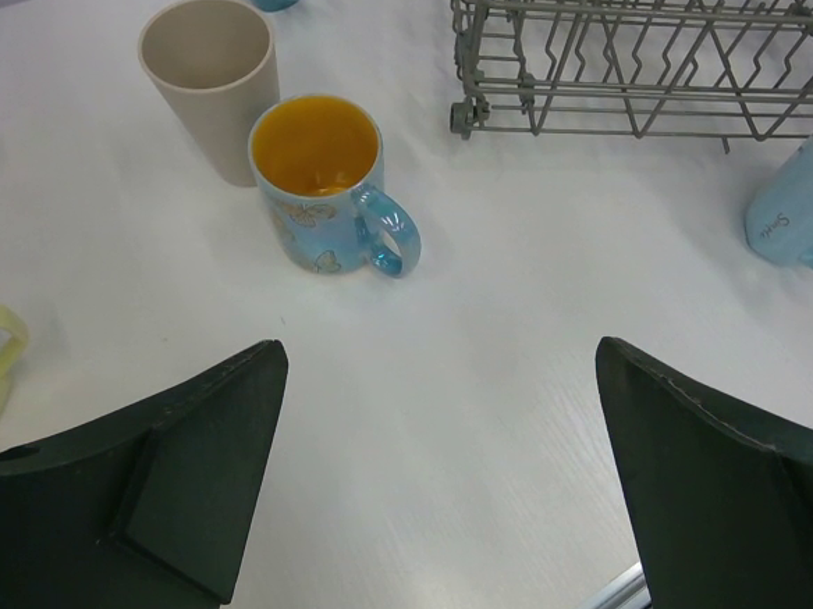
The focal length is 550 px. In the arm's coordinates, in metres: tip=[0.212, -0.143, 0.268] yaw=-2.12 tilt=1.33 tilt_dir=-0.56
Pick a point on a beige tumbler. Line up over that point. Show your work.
Beige tumbler: at (208, 46)
Going straight down, the gripper lands at: (418, 472)
Gap right in the image ~ -0.163 m
Gap up in the image ~ 0.280 m
Image right, in the arm's axes = (cos(yaw), sin(yaw)) = (cos(-2.12), sin(-2.12)) = (-0.522, -0.853)
Image up, in the arm's axes = (-sin(yaw), cos(yaw)) = (0.853, -0.522)
Move = gap right * image right + gap up * image up = -0.163 * (-0.522, -0.853) + 0.280 * (0.853, -0.522) = (0.324, -0.007) m
Goal = tip + move = (0.212, -0.143) + (0.324, -0.007) = (0.536, -0.150) m
Length of the move = sqrt(0.324**2 + (-0.007)**2) = 0.324 m
Lined up to begin with (within 0.02 m)? 0.324 >= 0.02, so no
